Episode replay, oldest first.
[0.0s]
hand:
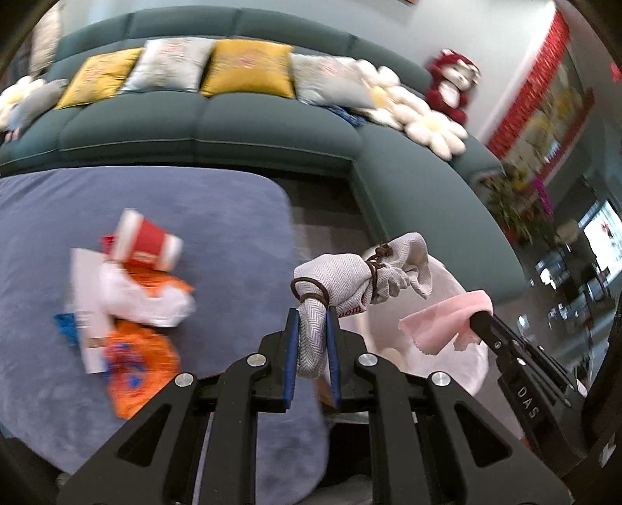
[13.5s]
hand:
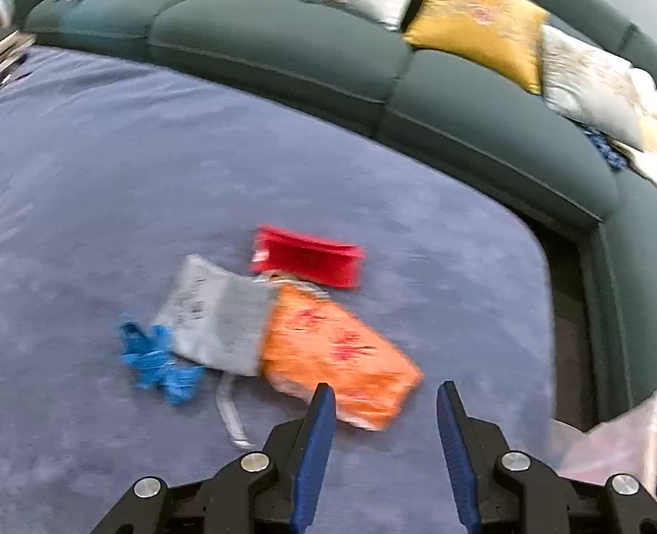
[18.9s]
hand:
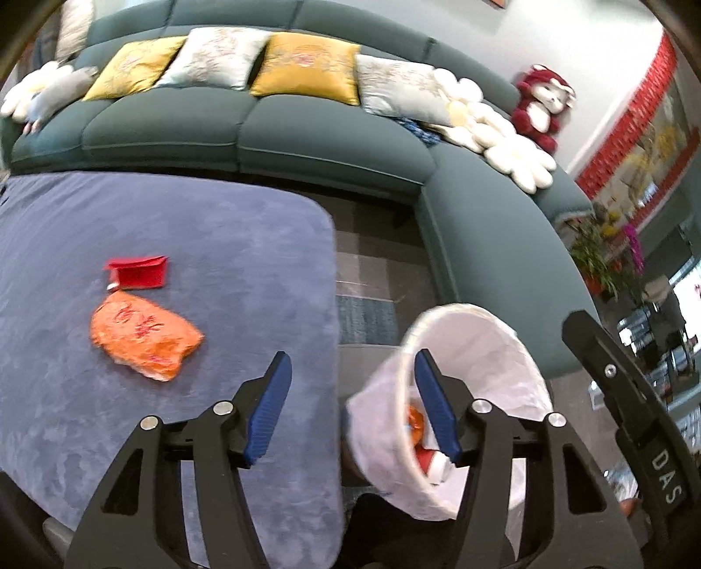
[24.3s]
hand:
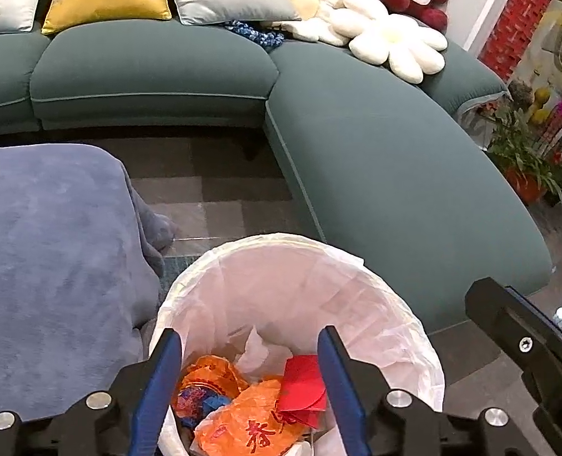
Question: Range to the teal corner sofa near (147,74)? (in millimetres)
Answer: Somewhere near 781 millimetres.

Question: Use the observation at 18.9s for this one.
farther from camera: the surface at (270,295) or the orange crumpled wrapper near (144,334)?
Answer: I think the surface at (270,295).

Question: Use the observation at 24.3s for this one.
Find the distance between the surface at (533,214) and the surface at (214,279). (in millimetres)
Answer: Somewhere around 2530 millimetres.

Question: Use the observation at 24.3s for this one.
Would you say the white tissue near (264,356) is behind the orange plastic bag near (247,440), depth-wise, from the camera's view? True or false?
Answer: true

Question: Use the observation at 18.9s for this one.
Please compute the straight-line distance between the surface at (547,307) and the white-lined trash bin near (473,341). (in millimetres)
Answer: 478 millimetres or so.

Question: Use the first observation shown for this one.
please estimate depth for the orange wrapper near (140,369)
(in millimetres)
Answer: I'd estimate 187 millimetres.

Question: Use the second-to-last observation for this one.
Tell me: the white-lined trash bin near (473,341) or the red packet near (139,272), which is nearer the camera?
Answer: Pretty sure it's the red packet.

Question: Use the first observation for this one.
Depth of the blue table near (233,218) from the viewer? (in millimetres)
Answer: Maybe 398 millimetres.

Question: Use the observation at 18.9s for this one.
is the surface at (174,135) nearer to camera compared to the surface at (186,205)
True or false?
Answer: false

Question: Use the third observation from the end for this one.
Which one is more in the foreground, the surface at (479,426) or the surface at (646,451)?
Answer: The surface at (479,426) is the nearer one.

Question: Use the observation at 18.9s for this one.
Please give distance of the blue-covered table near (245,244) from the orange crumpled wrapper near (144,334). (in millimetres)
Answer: About 193 millimetres, straight-line.

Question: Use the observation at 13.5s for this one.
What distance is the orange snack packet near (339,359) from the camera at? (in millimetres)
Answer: That's 252 millimetres.

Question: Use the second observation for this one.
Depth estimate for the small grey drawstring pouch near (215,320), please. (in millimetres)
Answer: 271 millimetres from the camera.

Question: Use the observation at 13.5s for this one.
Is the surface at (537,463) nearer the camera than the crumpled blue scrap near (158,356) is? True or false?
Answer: true

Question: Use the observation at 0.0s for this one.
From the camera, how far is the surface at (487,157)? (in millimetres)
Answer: It's 1116 millimetres away.

